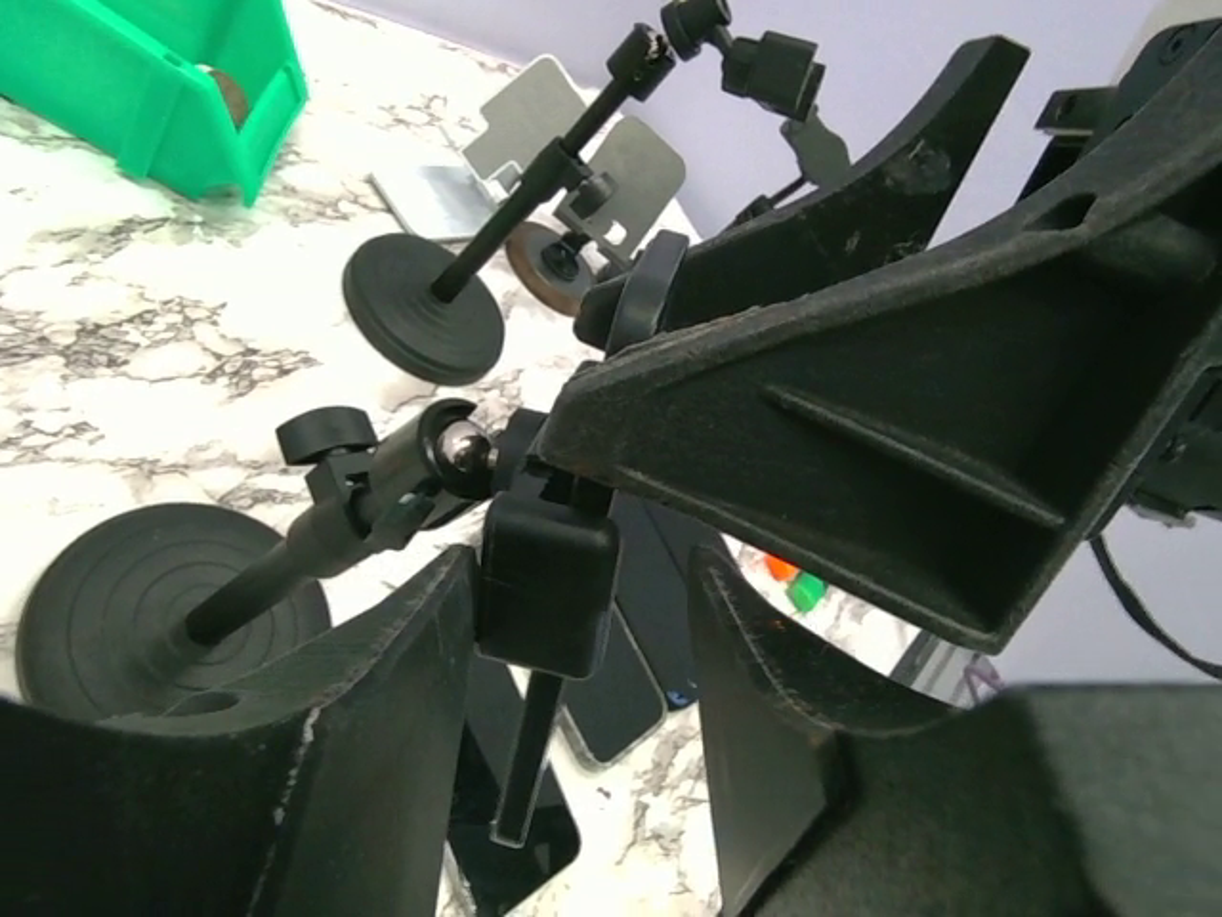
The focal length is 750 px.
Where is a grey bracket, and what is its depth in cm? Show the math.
Pixel: (646, 170)
Endpoints: (591, 238), (660, 137)
Size in pixels = sqrt((660 - 591)^2 + (238 - 137)^2) = 122 px
Physical size ≈ 9.1 cm
Distance = focal length * physical size / size in pixels = 750 * 9.1 / 122 = 55.9 cm
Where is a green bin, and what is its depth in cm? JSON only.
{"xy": [121, 71], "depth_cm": 35.0}
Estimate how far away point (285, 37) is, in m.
0.438
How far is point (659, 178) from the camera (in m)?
0.571
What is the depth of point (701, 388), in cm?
11.6
